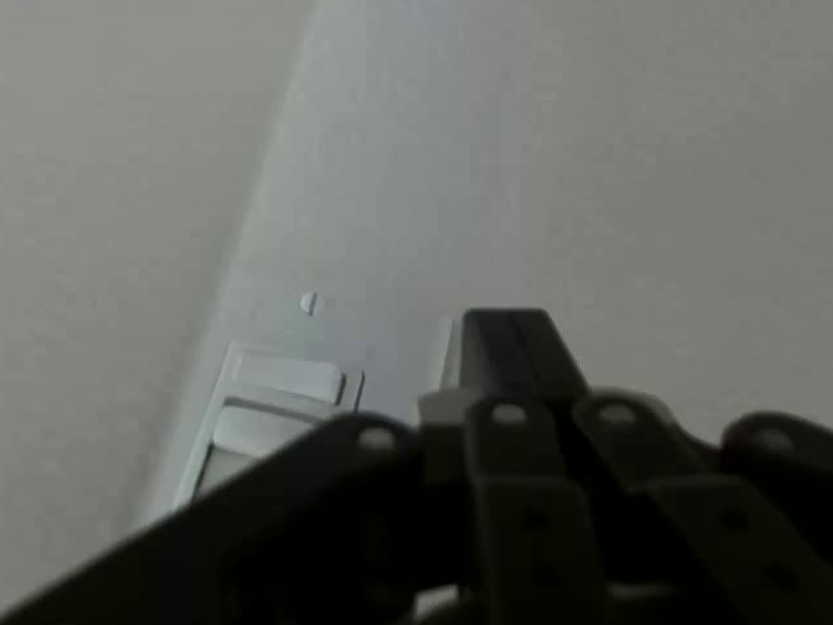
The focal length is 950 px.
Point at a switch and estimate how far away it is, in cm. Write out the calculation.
Pixel: (281, 373)
Endpoints: (238, 362), (342, 386)
Size in the image = sqrt((342 - 238)^2 + (386 - 362)^2) = 107 px
Real size: about 2.6 cm
Distance = focal length * real size / size in the image = 950 * 2.6 / 107 = 23.1 cm
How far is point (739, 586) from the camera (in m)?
0.09
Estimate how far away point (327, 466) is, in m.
0.11
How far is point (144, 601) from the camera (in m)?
0.09
